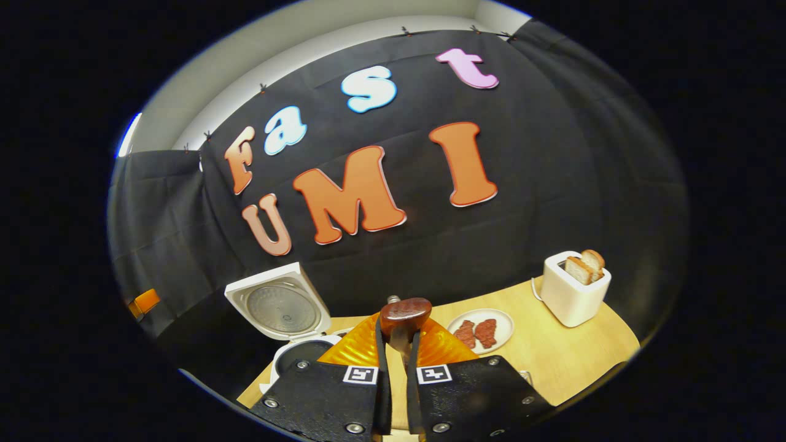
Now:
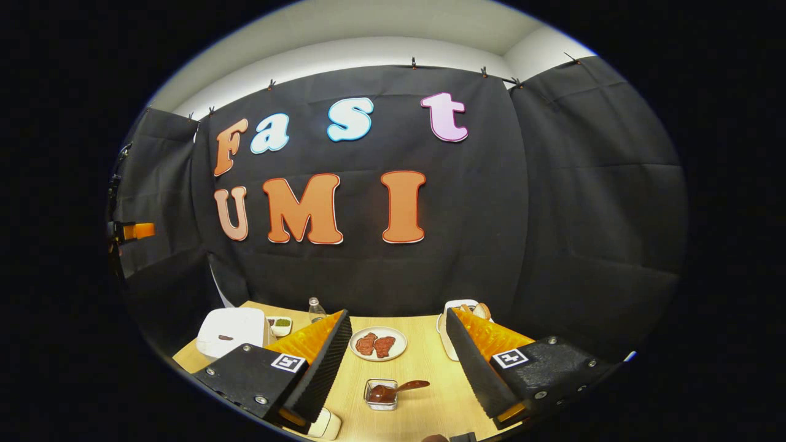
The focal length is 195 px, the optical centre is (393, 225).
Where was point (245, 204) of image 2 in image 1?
[279, 212]
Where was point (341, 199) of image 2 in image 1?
[391, 171]
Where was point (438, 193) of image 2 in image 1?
[495, 141]
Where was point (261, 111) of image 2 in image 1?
[264, 113]
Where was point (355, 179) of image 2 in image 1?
[400, 145]
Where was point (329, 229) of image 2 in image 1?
[387, 210]
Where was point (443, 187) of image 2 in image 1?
[498, 133]
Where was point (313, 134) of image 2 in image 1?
[333, 114]
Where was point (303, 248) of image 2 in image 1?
[361, 241]
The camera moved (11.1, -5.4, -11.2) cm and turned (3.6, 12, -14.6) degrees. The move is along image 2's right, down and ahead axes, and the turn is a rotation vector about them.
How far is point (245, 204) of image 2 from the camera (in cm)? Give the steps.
Same point in image 1: (279, 212)
Lens distortion: too large to triangulate
Depth ≈ 72.0 cm
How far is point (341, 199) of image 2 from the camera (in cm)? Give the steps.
Same point in image 1: (391, 171)
Lens distortion: too large to triangulate
Depth ≈ 70.5 cm
